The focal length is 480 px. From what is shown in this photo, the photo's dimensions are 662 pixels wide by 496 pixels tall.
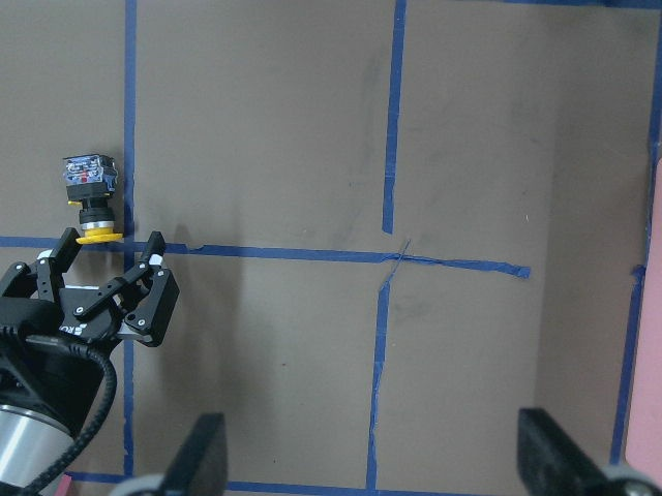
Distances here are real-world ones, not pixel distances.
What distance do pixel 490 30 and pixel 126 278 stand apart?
371mm

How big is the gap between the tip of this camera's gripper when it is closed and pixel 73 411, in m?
0.245

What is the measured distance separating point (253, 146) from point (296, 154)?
0.129ft

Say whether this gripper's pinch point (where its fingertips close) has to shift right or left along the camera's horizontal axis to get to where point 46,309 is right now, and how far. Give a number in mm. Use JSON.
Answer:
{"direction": "left", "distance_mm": 209}

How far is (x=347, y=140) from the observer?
43.5cm

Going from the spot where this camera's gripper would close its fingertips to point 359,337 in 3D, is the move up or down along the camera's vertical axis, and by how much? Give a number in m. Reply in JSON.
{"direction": "down", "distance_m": 0.025}

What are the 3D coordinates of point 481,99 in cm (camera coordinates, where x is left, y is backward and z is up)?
(-13.3, -42.8, 13.4)

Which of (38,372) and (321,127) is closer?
(38,372)

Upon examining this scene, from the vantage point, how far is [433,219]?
0.441 meters

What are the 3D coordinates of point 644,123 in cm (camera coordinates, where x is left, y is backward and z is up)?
(-27.9, -42.6, 11.3)

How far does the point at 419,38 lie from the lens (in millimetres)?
423

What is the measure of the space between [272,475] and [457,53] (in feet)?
1.427

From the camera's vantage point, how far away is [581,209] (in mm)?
436

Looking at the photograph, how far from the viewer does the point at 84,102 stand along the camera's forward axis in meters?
0.438

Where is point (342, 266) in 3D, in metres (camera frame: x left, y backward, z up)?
(-0.010, -0.448, -0.015)

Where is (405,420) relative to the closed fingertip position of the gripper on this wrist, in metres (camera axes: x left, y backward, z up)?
(-0.059, -0.303, -0.107)

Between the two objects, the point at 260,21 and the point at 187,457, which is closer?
the point at 187,457

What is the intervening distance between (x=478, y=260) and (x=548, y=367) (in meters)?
0.123

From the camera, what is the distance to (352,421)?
18.31 inches

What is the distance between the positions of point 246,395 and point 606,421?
0.346 metres

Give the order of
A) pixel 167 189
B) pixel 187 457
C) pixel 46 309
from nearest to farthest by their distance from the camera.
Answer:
pixel 187 457, pixel 46 309, pixel 167 189

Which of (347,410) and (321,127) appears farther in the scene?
(347,410)

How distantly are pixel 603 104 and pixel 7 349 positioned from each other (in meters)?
0.500

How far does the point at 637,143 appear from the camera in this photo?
0.428 metres

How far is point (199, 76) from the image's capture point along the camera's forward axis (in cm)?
43.2

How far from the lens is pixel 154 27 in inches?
16.86

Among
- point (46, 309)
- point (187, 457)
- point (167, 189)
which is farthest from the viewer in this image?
point (167, 189)
